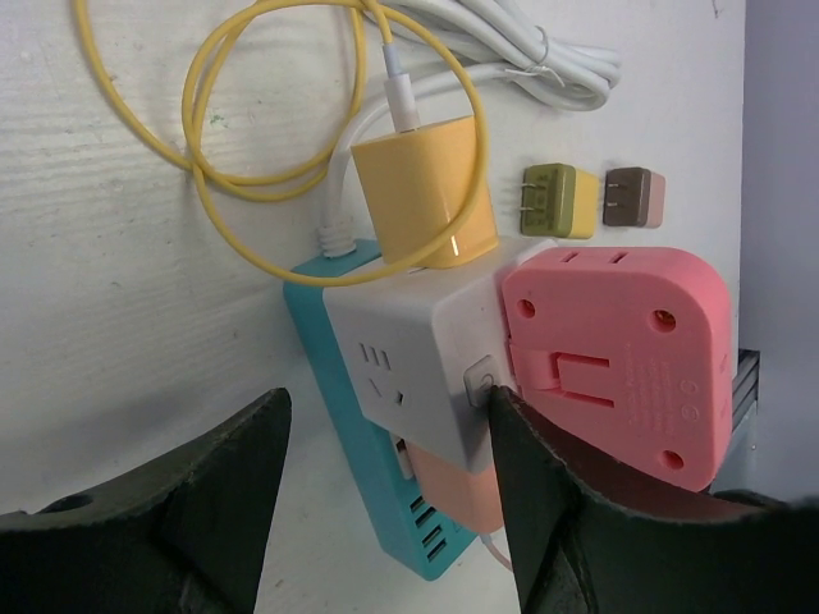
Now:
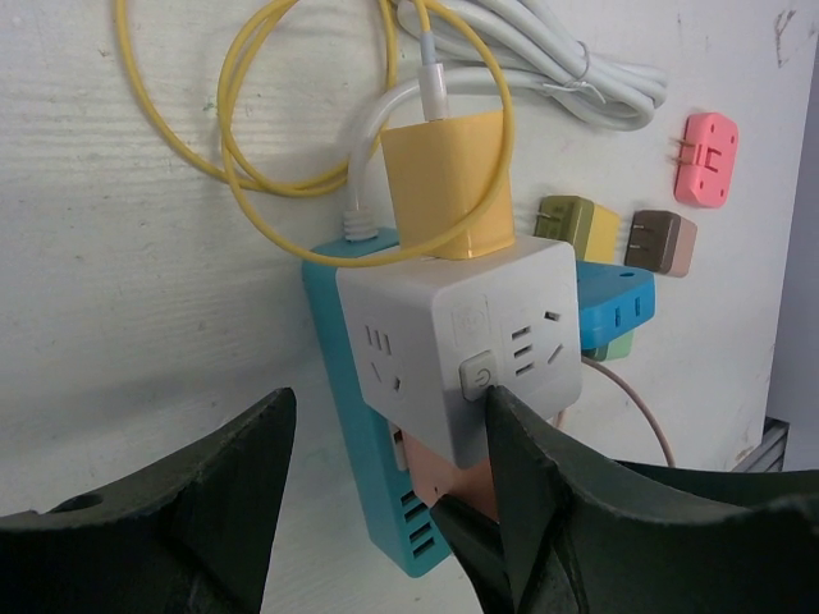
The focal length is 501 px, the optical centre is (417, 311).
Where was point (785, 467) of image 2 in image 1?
[759, 394]
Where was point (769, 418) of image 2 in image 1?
[742, 350]
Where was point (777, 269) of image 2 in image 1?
[733, 209]
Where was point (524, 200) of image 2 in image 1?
[508, 173]
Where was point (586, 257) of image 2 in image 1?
[574, 224]
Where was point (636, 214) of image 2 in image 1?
[609, 173]
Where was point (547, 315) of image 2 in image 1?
moved
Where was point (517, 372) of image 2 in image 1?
moved
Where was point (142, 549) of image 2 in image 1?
on the gripper
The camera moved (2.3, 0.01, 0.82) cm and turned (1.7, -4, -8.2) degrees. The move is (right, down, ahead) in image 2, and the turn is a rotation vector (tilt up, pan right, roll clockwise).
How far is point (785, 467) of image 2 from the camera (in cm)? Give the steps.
Match in image 1: (759, 394)
Lens distortion: small
Without the rotation = (759, 394) rotated by (-1.7, 4, 8.2) degrees = (798, 468)
Parallax in x = 798 - 785 = 13 px
Pixels from centre = 798 - 417 = 381 px
Depth = (focal length * move right - pixels from centre * move ahead) / parallax = (501 * 2.3 - 381 * 0.82) / 13 = (1152.3 - 312.42) / 13 = 839.88 / 13 = 64.6 cm
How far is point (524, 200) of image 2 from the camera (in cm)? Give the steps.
Match in image 1: (508, 173)
Lens distortion: small
Without the rotation = (508, 173) rotated by (-1.7, 4, 8.2) degrees = (562, 204)
Parallax in x = 562 - 524 = 38 px
Pixels from centre = 562 - 417 = 145 px
Depth = (focal length * move right - pixels from centre * move ahead) / parallax = (501 * 2.3 - 145 * 0.82) / 38 = (1152.3 - 118.9) / 38 = 1033.4 / 38 = 27.2 cm
